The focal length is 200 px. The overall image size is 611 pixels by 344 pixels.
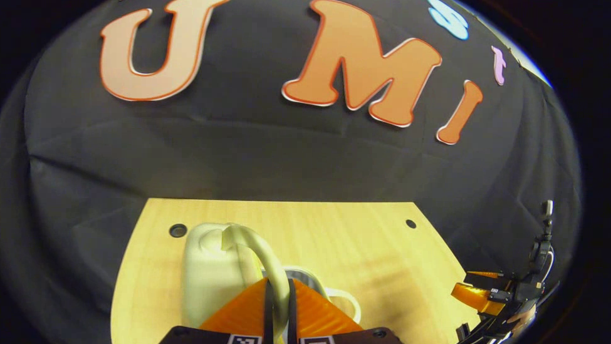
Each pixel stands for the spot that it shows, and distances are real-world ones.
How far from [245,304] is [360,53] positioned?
456mm

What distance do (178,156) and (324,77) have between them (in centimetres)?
40.9

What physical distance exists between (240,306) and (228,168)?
474 mm

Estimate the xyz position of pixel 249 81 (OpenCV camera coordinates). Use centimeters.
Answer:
(-10.9, -22.0, 37.0)

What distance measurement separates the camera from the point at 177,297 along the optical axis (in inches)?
11.69

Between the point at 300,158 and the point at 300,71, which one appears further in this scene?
the point at 300,158

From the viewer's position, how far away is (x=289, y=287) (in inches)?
4.57

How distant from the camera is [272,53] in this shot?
0.33m

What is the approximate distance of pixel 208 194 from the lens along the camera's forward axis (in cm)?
57.1

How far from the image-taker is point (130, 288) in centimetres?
25.8

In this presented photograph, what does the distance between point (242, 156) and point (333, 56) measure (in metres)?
0.35

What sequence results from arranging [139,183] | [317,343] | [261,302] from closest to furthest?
1. [317,343]
2. [261,302]
3. [139,183]

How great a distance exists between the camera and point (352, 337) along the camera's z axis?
57 mm

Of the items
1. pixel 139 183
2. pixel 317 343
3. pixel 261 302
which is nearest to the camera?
pixel 317 343

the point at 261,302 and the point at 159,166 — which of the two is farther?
the point at 159,166

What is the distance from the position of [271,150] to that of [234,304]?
0.44 m

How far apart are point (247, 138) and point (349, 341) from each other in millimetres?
480

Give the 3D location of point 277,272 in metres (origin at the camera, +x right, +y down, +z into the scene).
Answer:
(-0.017, 0.078, 0.119)

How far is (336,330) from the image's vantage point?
68mm

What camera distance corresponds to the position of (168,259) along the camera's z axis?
15.12 inches

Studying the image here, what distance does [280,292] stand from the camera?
110 millimetres

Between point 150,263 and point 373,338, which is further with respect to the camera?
point 150,263

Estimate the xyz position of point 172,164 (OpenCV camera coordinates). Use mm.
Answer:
(-353, -34, 454)
